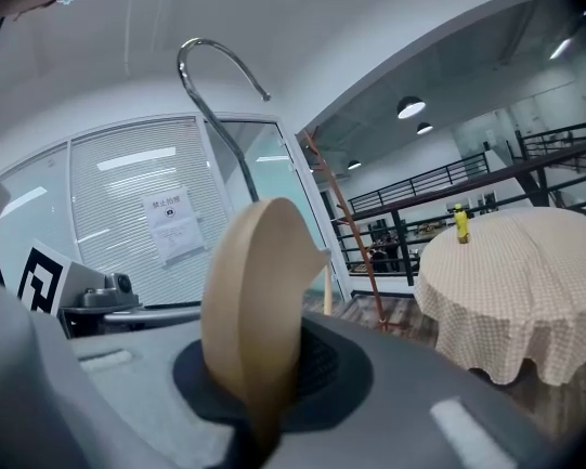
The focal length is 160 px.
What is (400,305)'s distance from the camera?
1.48 meters

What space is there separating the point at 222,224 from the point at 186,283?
20.09 inches

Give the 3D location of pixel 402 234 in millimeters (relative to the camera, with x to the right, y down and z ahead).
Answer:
(1096, 10, 1491)

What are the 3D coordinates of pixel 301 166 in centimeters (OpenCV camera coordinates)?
(11.0, -80.1, 182.6)

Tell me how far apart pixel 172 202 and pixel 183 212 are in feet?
0.37

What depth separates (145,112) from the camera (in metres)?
0.83

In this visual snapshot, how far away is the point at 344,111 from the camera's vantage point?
3.90 m

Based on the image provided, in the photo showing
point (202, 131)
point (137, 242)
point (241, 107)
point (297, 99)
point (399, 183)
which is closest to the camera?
point (137, 242)

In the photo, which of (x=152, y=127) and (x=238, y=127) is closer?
(x=152, y=127)

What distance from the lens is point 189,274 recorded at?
1.00 m

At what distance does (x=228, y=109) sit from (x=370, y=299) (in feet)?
8.68

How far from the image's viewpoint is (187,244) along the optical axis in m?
1.01

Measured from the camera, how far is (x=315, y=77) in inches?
54.23

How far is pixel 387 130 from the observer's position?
5.04 meters

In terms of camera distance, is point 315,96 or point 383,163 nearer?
point 315,96

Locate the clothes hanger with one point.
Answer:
[251, 296]

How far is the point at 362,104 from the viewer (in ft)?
12.20

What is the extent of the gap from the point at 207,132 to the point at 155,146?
0.50m
